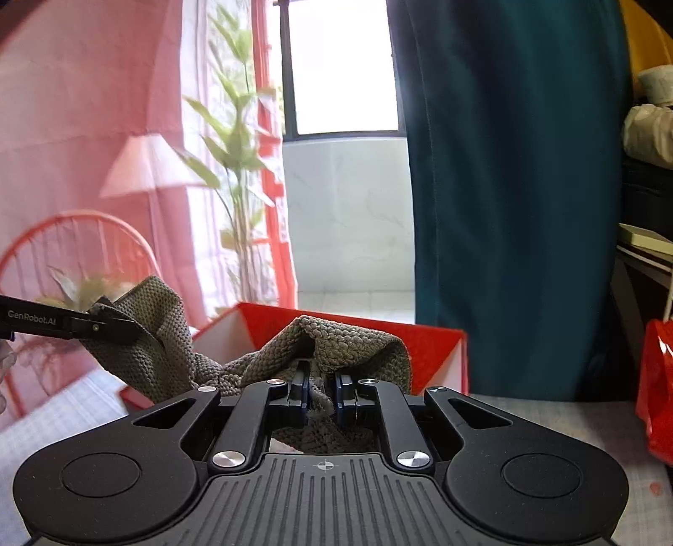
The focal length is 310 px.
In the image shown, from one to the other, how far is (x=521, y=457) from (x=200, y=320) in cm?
79.9

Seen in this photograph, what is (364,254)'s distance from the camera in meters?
2.03

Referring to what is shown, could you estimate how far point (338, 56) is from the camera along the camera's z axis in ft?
5.38

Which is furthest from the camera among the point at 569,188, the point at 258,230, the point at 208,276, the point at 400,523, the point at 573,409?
the point at 258,230

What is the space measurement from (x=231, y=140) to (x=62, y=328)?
2.457ft

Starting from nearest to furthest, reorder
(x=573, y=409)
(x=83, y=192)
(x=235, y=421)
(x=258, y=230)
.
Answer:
(x=235, y=421)
(x=573, y=409)
(x=83, y=192)
(x=258, y=230)

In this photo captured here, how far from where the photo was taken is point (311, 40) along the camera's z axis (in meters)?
1.61

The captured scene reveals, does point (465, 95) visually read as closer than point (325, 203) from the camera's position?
Yes

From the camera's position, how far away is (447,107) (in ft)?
1.01

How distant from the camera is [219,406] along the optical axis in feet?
0.28

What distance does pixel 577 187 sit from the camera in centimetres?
24.4

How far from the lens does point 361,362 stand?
0.421 feet

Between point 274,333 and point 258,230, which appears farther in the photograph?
point 258,230

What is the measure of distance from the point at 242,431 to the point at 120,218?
62.0 cm

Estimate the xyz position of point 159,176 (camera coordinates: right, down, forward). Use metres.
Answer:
(-0.355, -0.255, 0.581)

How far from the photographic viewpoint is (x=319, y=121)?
1.84 meters

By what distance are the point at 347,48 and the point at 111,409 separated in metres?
2.24

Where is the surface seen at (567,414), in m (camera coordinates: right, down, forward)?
(0.353, 0.175, 0.326)

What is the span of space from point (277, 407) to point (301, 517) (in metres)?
0.05

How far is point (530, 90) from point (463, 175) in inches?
5.57

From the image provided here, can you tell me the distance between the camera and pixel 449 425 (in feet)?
0.22

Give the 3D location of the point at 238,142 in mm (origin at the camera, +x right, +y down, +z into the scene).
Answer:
(-233, -417, 771)

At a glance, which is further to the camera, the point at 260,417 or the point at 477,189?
the point at 477,189
